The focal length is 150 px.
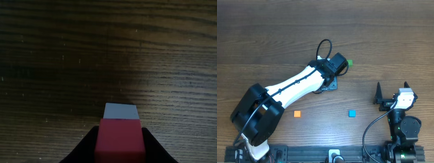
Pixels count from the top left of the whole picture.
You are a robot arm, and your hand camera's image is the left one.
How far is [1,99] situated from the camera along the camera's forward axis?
0.129 m

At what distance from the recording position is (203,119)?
0.124m

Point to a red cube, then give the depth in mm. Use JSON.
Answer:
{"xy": [119, 141], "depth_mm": 74}

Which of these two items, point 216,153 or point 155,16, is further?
point 216,153

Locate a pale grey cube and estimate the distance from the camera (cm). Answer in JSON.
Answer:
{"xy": [121, 111], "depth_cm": 11.0}

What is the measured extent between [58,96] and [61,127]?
29mm

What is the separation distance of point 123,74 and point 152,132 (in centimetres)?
6.0

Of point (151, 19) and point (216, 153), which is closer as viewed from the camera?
point (151, 19)

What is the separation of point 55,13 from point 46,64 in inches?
1.55

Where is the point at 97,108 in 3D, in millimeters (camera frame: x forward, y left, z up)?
(127, 9, -23)

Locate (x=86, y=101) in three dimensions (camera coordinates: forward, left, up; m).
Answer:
(0.126, 0.018, -0.017)

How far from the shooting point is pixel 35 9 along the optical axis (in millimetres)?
110

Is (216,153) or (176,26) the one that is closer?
(176,26)

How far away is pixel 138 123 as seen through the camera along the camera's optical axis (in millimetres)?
87

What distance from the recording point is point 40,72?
12.2 cm

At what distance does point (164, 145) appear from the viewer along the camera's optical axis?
0.133m

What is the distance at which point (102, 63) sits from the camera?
0.384ft

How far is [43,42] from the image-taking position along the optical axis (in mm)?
116
